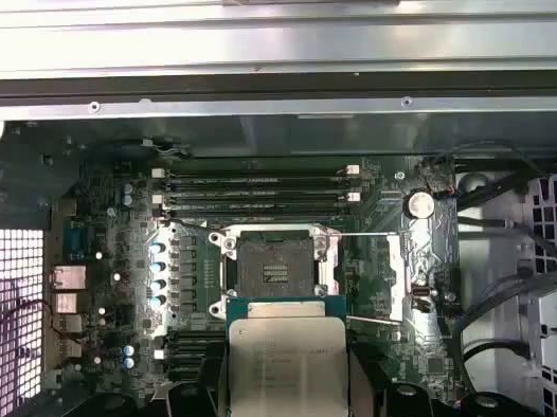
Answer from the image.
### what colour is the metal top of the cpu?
silver-beige

### If I drew a straight line from the spot seen at (401, 277) to the small flat silver-beige square cpu seen at (287, 375), how long would it be? A rough figure will do.
0.20 m

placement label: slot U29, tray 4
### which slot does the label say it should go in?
the label says slot U29.

### the depth at the spot seen at (401, 277)? A rough figure will do.
0.33 m

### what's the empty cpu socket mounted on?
a green motherboard

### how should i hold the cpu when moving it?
hold it by its edges and don't touch the contacts underneath.

